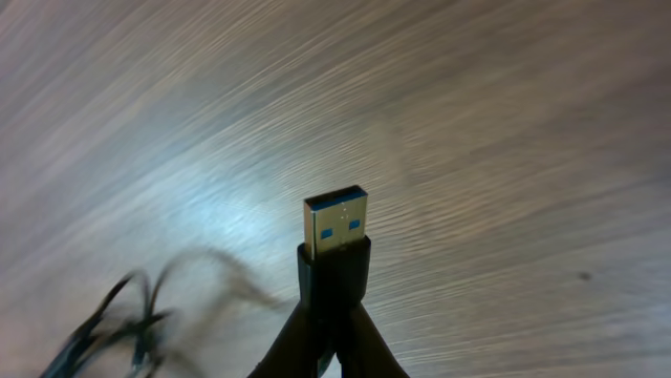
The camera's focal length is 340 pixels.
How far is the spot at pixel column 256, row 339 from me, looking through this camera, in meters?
0.297 m

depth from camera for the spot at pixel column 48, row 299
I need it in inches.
15.2 in

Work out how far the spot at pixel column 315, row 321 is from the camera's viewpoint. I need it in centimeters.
7.8 cm

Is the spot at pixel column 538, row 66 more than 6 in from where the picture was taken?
yes

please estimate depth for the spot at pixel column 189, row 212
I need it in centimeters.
30.5 cm

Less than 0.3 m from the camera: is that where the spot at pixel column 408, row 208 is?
yes

